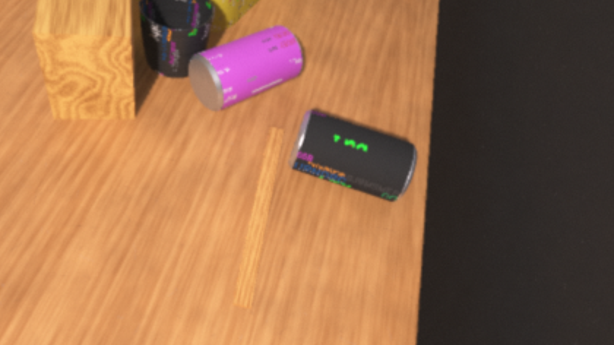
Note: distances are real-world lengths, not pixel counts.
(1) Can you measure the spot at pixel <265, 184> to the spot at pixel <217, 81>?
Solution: 4.7 in
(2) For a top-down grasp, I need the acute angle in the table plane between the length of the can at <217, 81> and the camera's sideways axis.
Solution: 41°
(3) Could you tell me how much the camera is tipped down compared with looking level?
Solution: 52°
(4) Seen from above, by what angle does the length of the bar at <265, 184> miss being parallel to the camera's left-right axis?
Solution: 83°
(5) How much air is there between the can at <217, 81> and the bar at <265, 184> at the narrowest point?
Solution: 1.6 in
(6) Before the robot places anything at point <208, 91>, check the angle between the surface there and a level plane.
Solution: 90°
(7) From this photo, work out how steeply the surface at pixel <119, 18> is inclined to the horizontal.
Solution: 0°
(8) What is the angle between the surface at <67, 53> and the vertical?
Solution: 0°
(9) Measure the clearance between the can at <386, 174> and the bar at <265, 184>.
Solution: 0.5 in
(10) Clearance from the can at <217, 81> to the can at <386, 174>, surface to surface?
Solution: 2.4 in
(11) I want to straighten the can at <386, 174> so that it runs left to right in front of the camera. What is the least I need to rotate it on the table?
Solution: 12°
